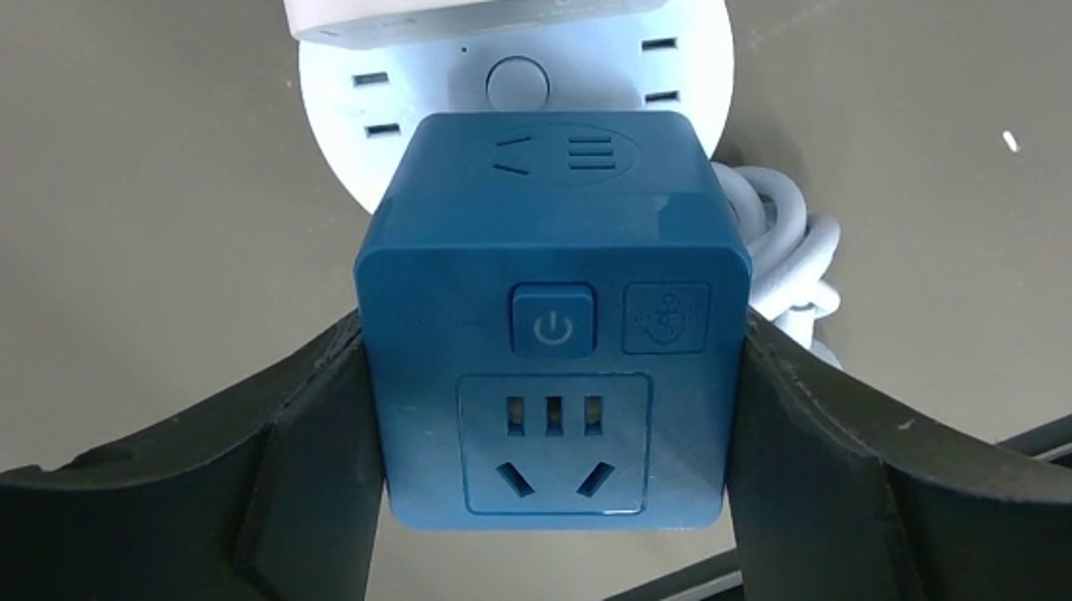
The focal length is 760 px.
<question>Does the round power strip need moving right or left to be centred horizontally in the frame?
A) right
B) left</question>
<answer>A</answer>
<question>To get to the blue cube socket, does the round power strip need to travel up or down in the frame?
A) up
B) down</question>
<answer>B</answer>
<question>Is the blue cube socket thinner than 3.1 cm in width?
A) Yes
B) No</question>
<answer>B</answer>
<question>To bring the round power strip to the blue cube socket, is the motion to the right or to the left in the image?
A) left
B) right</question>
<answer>B</answer>
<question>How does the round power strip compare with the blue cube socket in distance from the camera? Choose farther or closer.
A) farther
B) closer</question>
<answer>A</answer>
